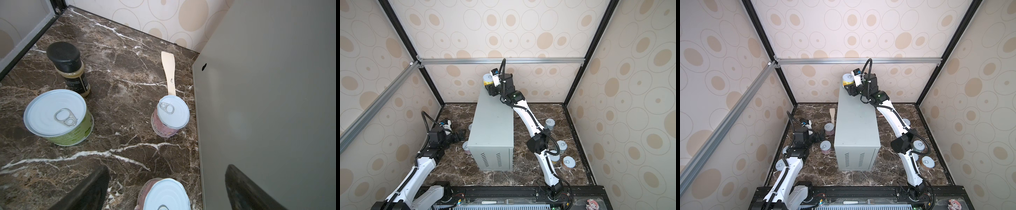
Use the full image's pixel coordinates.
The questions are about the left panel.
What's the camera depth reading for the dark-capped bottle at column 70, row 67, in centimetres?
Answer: 18.8
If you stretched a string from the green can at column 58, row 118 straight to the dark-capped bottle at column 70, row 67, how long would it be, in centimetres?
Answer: 7.7
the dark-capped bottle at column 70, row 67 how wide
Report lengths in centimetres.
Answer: 4.0
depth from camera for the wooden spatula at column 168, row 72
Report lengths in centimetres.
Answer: 38.4
